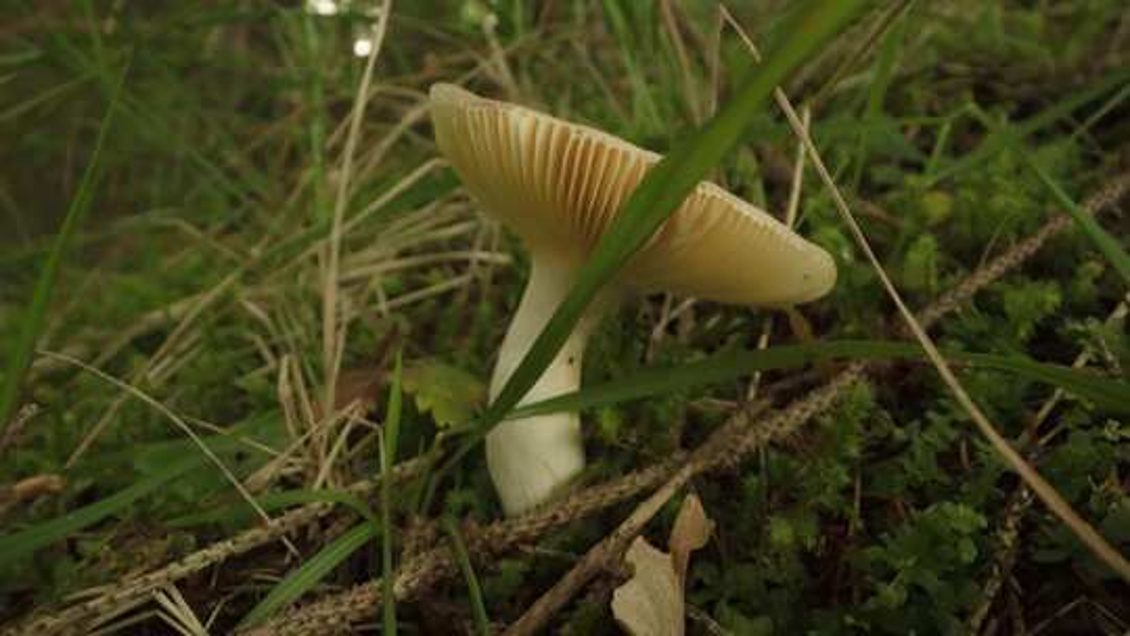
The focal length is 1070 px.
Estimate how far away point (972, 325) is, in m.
0.184
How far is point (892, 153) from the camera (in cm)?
23.8
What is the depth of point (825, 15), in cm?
11.0
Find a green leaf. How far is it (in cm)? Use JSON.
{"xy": [310, 574], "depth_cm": 15.1}
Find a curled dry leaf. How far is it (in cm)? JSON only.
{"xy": [689, 534], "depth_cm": 15.4}
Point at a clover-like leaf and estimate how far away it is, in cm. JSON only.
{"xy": [444, 392], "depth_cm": 18.4}
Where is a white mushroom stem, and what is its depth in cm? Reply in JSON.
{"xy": [543, 436], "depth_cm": 17.6}
